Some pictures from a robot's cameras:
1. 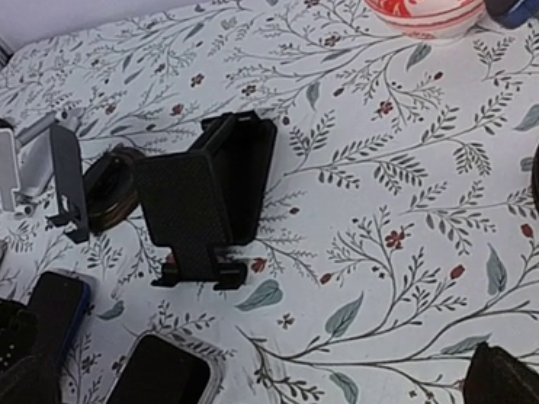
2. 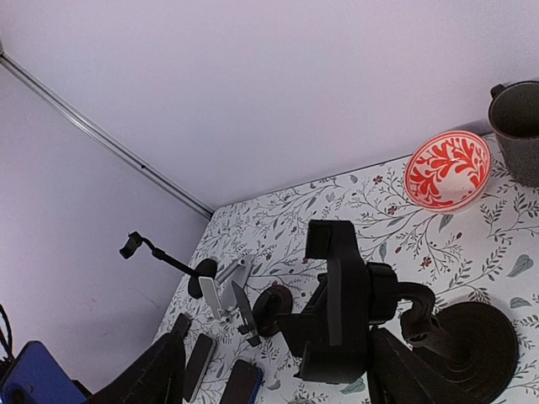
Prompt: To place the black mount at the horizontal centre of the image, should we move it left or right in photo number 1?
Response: Right

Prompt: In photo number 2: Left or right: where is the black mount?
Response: Right

